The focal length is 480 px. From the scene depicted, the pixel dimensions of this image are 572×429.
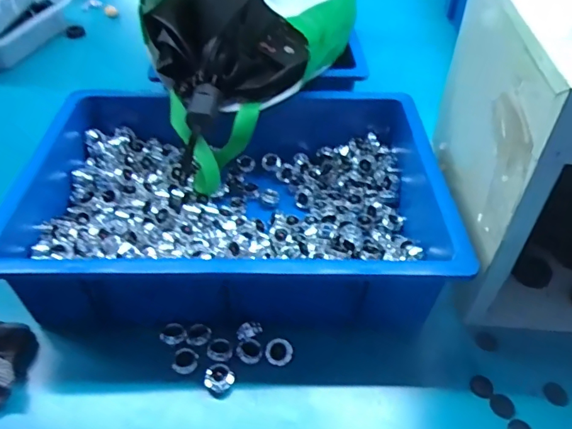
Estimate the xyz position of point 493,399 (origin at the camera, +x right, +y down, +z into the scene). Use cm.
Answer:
(19.4, 17.4, 44.7)

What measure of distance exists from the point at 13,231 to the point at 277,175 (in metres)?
0.328

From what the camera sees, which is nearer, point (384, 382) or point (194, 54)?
point (384, 382)

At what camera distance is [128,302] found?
0.441 meters

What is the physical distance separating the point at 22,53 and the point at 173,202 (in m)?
0.562

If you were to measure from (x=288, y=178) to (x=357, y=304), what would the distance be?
23.8 cm

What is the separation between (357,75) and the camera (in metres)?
0.675

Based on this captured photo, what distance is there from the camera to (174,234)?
0.539 metres

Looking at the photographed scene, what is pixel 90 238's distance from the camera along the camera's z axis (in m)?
0.508

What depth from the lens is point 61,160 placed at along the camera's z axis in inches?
22.54

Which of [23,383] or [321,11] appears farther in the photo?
[321,11]

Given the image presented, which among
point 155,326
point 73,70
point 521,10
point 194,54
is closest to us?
point 521,10

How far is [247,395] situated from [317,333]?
8.9 centimetres

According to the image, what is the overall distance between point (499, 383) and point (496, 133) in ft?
0.830

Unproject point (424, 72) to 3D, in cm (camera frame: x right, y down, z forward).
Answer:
(20.5, -21.0, 70.6)

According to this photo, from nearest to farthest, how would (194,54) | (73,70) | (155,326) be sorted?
(155,326) → (194,54) → (73,70)

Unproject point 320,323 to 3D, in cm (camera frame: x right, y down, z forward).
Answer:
(3.4, 10.8, 47.2)

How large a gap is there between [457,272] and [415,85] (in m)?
0.357

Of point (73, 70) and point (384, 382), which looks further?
point (73, 70)

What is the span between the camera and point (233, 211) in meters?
0.597

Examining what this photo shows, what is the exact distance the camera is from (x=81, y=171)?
1.906ft

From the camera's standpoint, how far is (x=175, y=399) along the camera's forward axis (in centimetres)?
44.1

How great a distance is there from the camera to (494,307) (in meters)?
0.513
